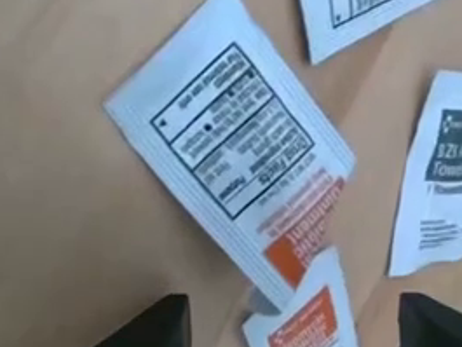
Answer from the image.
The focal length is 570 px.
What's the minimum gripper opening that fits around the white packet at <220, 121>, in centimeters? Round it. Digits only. 3
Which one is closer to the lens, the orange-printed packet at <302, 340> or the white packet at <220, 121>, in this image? white packet
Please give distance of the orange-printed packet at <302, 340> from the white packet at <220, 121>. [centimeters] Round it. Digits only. 6
